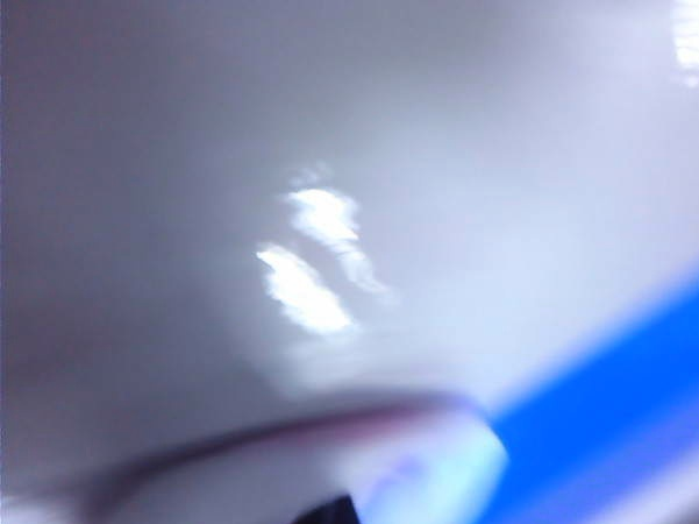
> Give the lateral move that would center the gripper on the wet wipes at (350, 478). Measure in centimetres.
0.3 centimeters to the right
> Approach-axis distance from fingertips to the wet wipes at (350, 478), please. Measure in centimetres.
0.6 centimeters
